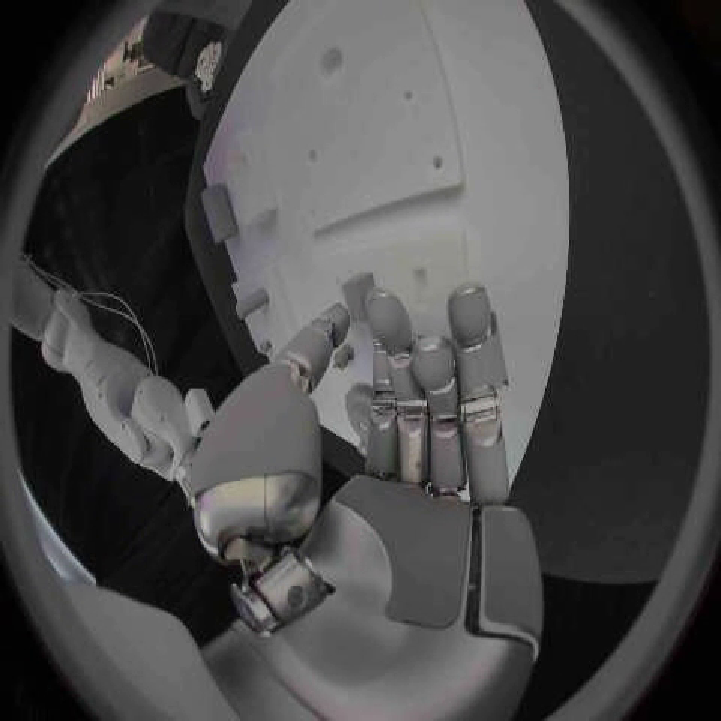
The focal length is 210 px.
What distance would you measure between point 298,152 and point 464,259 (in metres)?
0.130

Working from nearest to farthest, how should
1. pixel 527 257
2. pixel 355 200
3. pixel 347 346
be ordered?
pixel 527 257 < pixel 355 200 < pixel 347 346

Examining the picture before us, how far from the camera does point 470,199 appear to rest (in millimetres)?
80

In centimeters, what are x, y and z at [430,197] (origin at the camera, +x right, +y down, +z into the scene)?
(3.4, -6.8, 9.1)

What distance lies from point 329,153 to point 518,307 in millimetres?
130

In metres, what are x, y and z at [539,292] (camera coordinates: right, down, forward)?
(0.088, -0.028, 0.078)

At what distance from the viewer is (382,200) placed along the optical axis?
98 millimetres

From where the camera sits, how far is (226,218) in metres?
0.190

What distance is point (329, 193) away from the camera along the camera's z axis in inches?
4.45

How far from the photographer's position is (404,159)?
82 millimetres

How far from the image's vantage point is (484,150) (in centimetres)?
6.6

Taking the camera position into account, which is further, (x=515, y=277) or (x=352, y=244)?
(x=352, y=244)

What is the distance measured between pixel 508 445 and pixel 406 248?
136 mm

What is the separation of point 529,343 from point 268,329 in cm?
27.2

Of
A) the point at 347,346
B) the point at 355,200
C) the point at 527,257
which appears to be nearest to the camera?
the point at 527,257

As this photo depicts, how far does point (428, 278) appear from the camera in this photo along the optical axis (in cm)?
10.5

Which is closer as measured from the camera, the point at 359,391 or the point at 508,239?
the point at 508,239

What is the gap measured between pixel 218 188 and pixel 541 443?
1.251 feet

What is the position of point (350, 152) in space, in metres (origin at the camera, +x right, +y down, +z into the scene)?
(-0.008, -0.095, 0.093)

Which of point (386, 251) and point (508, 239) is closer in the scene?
point (508, 239)

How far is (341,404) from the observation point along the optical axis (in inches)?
9.78

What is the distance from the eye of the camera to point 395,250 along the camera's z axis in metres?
0.108

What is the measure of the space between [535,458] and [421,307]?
13.6 centimetres
